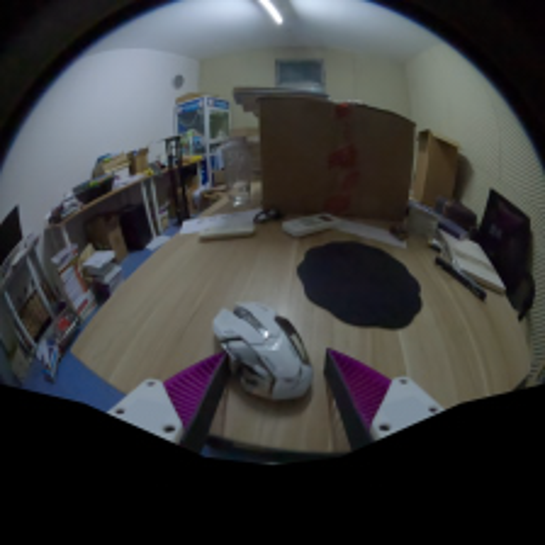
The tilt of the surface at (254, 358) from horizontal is 31 deg.
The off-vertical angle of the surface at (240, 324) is 79 deg.
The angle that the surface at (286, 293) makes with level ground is 0 deg.
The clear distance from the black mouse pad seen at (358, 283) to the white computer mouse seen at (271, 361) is 8cm.
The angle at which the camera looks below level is 35 deg.
